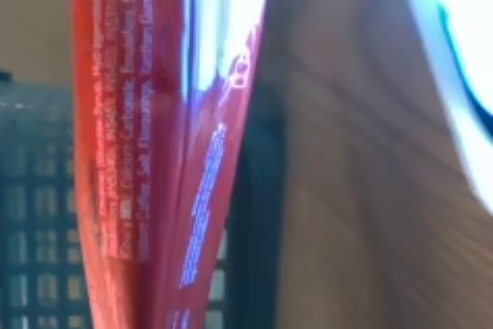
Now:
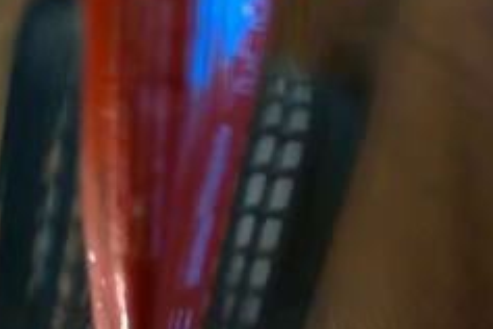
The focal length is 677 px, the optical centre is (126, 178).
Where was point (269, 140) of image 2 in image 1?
hidden
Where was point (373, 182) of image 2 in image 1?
[298, 216]
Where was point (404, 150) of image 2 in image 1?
[316, 181]
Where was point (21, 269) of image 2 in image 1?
out of view
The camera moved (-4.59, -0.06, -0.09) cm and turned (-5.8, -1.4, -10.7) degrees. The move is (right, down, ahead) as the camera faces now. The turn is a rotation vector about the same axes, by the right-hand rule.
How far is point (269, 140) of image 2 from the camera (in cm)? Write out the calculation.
Match in image 1: hidden, so can't triangulate
Depth ≈ 54.3 cm
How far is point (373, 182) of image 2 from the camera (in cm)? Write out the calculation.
Match in image 1: (298, 216)
Lens distortion: small
Without the rotation = (298, 216) rotated by (5.8, 1.4, 10.7) degrees = (311, 181)
Disparity in x = 311 − 373 = -62 px
Pixels from centre = 311 − 126 = 185 px
Depth = (focal length × move right − pixels from centre × move ahead) ÷ disparity = (677 × (-4.59) − 185 × (-0.09)) ÷ (-62) = (-3107.43 − (-16.65)) ÷ (-62) = -3090.78 ÷ (-62) = 49.9 cm
